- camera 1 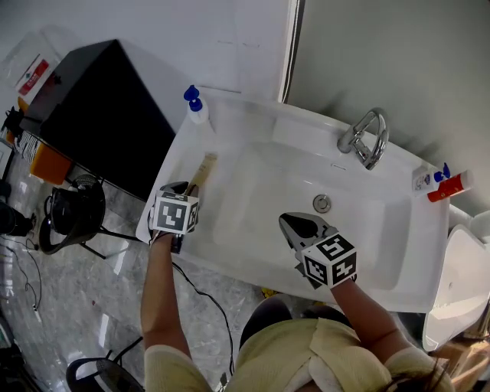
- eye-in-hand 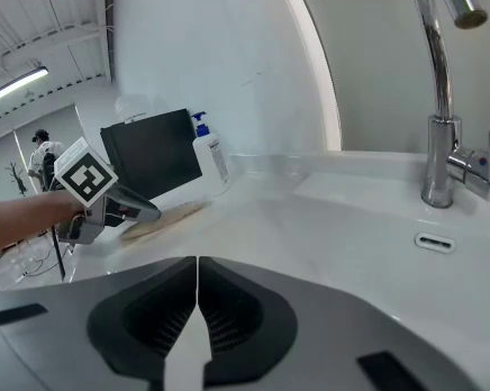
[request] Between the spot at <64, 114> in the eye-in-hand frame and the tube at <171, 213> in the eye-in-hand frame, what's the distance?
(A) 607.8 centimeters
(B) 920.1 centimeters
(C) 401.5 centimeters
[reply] C
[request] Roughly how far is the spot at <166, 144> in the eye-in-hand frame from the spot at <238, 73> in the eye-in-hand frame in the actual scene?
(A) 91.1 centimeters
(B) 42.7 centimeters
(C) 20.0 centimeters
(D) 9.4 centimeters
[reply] B
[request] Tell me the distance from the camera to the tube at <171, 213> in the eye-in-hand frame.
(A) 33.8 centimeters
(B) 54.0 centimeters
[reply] A
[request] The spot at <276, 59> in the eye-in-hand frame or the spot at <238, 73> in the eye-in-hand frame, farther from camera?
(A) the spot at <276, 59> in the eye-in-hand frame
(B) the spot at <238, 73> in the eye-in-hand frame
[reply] B
